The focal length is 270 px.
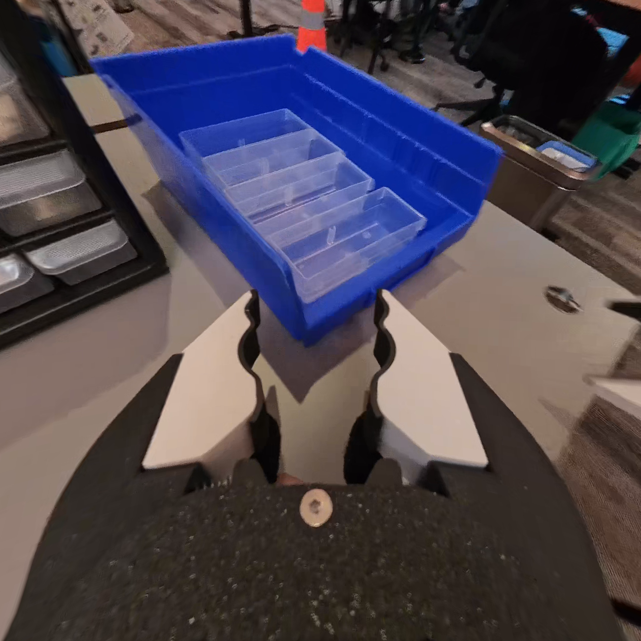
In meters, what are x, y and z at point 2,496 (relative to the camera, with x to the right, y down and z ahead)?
(-0.184, 0.102, 0.155)

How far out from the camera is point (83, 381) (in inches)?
7.55

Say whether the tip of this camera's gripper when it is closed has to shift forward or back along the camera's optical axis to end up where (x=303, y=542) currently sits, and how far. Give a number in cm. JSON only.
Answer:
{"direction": "back", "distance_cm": 10.7}

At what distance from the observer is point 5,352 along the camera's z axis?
0.197 m

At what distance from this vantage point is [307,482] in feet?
0.568

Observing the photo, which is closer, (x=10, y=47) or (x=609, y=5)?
(x=10, y=47)

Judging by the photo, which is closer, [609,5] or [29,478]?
[29,478]

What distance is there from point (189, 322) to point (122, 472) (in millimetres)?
180

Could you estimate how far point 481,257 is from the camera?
296mm

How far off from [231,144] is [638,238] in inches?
80.96

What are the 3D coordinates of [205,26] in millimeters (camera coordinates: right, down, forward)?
(-1011, -2594, 2370)

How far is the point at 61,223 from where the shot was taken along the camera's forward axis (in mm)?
176

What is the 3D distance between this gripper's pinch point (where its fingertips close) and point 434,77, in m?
3.082

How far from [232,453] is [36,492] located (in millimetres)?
185

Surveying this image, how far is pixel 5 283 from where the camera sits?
16.9 cm

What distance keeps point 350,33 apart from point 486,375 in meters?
3.244

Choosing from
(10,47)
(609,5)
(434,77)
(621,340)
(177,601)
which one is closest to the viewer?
(177,601)

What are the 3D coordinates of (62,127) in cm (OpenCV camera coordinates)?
(-13.1, -9.8, 13.7)

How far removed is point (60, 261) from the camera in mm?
180

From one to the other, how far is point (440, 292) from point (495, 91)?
1.979 m

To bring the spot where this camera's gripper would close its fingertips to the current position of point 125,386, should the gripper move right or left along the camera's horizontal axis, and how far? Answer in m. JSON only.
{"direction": "left", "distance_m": 0.140}

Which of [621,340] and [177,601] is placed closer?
[177,601]

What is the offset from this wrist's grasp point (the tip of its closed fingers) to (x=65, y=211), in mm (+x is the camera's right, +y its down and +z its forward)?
(-164, -56, 20)

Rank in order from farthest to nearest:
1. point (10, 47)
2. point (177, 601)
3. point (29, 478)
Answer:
point (29, 478) → point (10, 47) → point (177, 601)

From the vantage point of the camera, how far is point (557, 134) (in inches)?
43.83

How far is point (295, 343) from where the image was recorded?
0.732 ft

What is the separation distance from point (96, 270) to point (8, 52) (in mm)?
130
